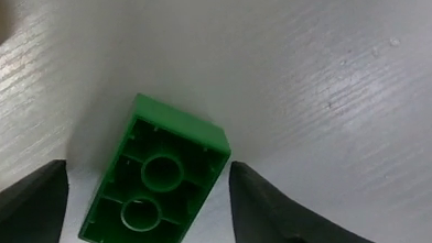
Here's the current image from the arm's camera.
Prompt: Fingertips: closer than 3.2 cm to the upside-down green brick near (154, 182)? Format: JSON
Response: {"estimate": true}

